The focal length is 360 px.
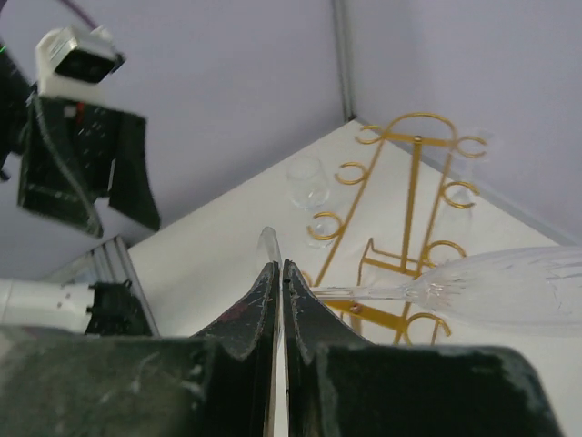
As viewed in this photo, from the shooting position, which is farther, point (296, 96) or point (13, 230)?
point (296, 96)

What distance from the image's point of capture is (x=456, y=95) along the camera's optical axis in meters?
0.710

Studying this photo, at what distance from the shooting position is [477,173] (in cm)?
76.9

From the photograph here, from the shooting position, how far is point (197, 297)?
73.2 centimetres

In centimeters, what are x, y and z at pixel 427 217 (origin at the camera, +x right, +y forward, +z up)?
(29.0, 75.3, 0.9)

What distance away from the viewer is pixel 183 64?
745mm

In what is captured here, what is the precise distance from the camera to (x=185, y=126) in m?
0.826

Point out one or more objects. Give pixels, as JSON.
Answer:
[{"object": "rack", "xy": [414, 200]}, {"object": "bowl", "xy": [509, 289]}]

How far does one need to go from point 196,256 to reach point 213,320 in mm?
173

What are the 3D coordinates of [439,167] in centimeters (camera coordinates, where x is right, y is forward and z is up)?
(35.2, 84.1, 12.7)

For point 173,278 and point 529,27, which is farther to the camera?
point 173,278

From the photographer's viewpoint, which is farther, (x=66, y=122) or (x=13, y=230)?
(x=13, y=230)

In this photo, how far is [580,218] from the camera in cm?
62.1

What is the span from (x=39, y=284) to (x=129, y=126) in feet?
1.194

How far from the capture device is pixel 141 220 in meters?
0.346

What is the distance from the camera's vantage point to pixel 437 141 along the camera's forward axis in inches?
16.08

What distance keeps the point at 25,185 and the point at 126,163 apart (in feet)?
0.287

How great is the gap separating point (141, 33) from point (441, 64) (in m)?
0.588
